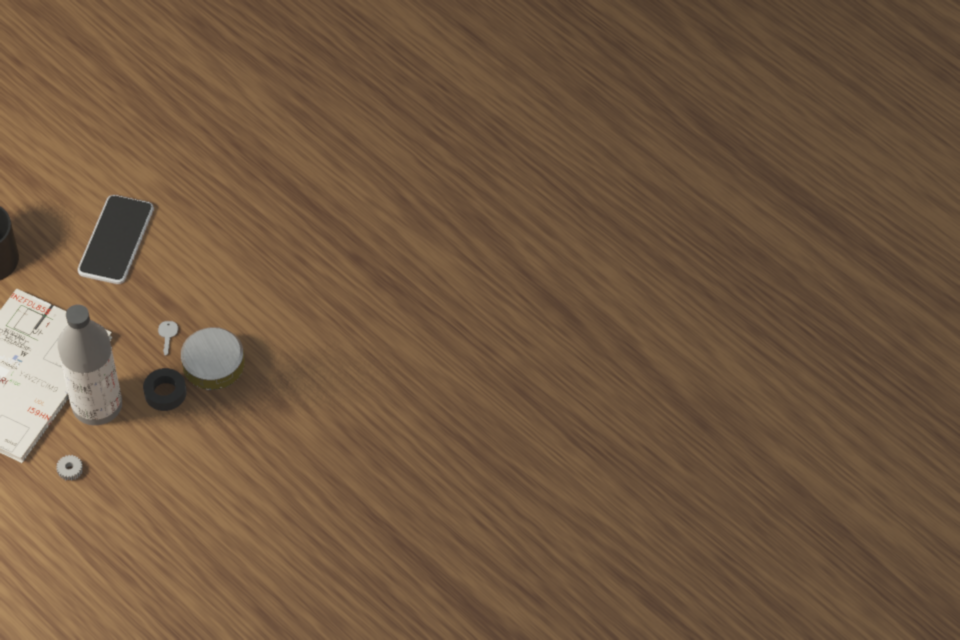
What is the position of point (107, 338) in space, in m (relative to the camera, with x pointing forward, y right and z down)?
(3.642, -0.489, 0.024)

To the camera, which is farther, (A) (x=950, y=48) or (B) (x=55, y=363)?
(A) (x=950, y=48)

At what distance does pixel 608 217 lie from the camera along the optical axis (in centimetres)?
394.3

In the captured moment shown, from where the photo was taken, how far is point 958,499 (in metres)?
3.686

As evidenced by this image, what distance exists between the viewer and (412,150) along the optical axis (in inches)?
157.88

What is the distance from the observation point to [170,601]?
3.604 metres

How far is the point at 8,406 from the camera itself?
12.317ft

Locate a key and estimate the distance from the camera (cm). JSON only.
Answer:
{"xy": [167, 333], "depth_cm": 383.1}

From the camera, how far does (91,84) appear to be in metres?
4.079

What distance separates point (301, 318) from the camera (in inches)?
151.52

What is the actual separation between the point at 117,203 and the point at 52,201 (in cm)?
9.5

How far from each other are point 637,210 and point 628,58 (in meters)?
0.278

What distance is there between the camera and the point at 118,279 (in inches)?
152.58

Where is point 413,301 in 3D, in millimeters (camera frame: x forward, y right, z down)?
(3864, -93, -26)

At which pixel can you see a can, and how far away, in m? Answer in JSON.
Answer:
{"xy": [212, 358], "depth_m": 3.770}

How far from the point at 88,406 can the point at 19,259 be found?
1.000ft

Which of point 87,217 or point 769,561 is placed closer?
point 769,561

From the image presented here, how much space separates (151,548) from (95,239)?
504 millimetres

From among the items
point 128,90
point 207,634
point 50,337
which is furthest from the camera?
point 128,90
